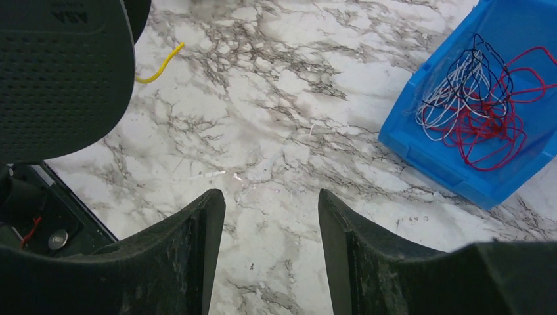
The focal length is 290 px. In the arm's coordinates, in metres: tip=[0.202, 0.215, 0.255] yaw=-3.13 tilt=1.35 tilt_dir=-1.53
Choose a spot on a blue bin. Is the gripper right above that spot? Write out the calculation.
Blue bin: pixel (513, 23)
Where the gripper would land: (304, 259)
Error right in the picture ≈ 0.293 m
Error up in the picture ≈ 0.277 m
Picture right, in the arm's axes = (cos(yaw), sin(yaw)) = (cos(-3.13), sin(-3.13)) = (-1.000, -0.012)
Picture up, in the arm's axes = (-sin(yaw), cos(yaw)) = (0.012, -1.000)
Move = error right * picture right + error up * picture up = 0.293 * (-1.000, -0.012) + 0.277 * (0.012, -1.000) = (-0.290, -0.281) m
Target = tip + move = (0.202, 0.215) + (-0.290, -0.281) = (-0.088, -0.066) m
Length of the move = sqrt((-0.290)^2 + (-0.281)^2) = 0.404 m
Lined up (within 0.02 m)? 0.404 >= 0.02, so no
